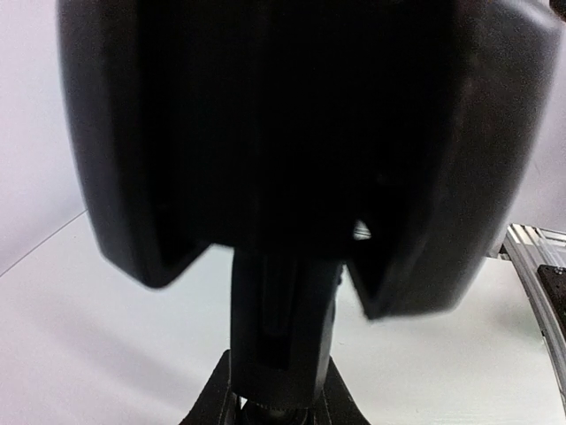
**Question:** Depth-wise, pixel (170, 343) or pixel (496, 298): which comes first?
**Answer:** pixel (170, 343)

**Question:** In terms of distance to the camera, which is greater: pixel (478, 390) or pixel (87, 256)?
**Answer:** pixel (87, 256)

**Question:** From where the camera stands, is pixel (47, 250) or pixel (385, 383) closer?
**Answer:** pixel (385, 383)

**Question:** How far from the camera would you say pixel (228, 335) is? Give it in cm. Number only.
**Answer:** 27.2

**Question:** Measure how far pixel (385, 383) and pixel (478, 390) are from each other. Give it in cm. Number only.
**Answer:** 9.6

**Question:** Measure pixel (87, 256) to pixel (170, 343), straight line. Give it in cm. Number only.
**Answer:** 20.1

